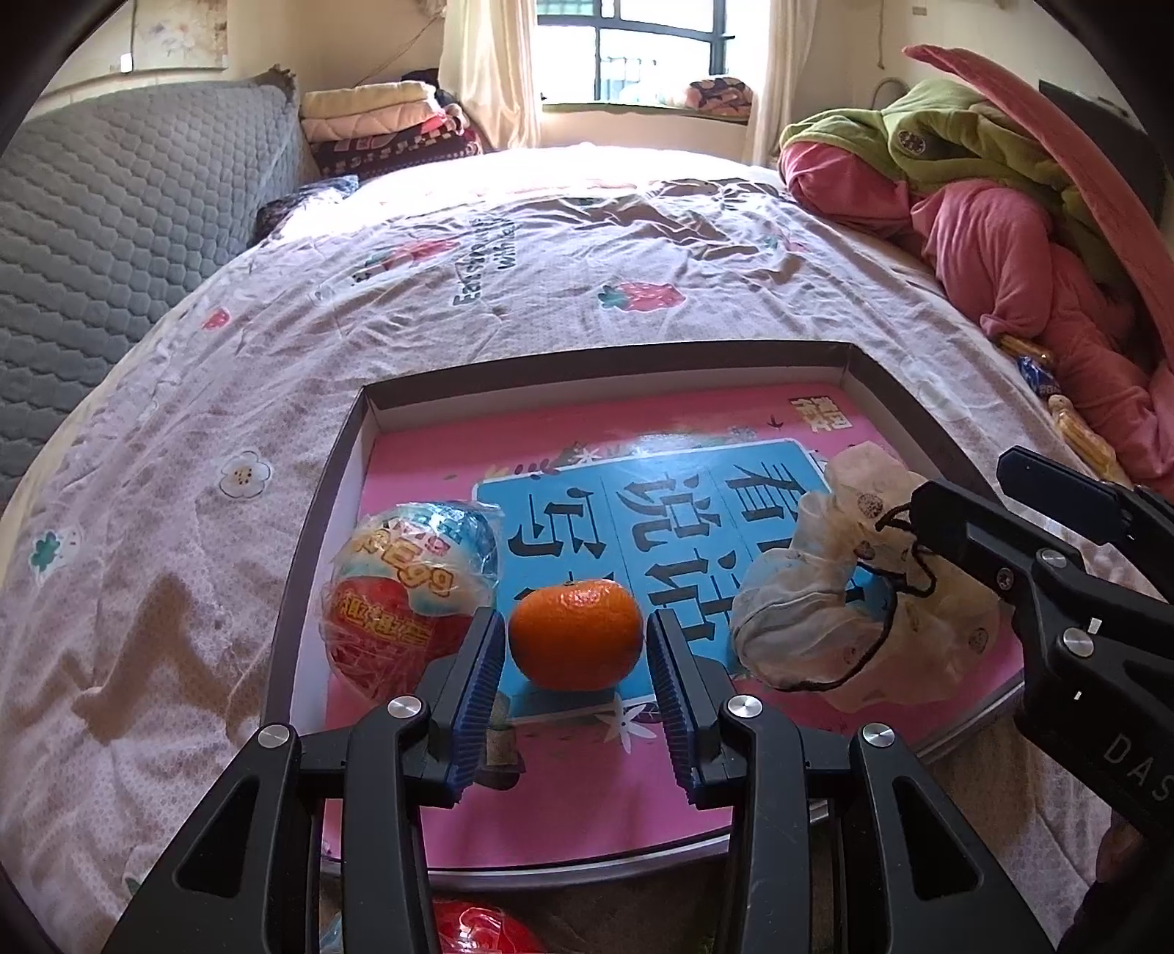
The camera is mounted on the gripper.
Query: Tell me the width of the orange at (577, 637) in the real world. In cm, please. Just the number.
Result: 3.3
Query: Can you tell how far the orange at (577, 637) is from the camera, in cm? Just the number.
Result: 10.4
